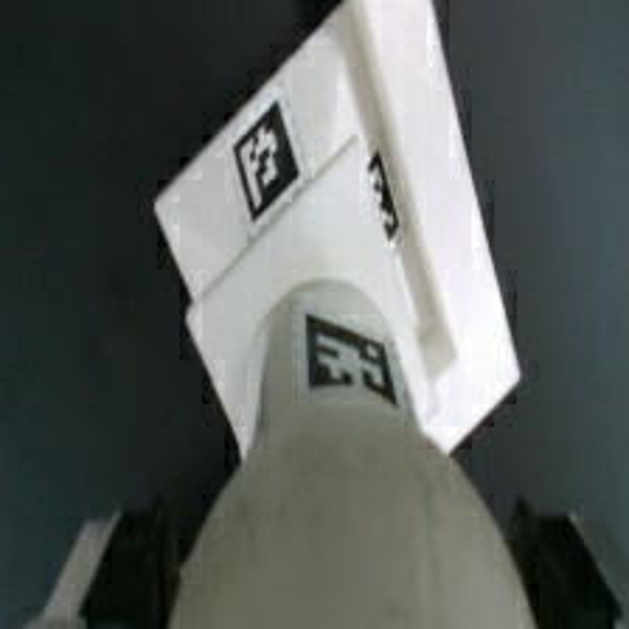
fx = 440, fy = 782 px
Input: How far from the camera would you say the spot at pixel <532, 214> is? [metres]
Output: 0.204 m.
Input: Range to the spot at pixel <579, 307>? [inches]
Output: 8.5 in.
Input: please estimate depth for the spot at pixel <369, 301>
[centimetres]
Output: 13.1 cm.
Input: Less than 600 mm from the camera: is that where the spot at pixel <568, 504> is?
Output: Yes.
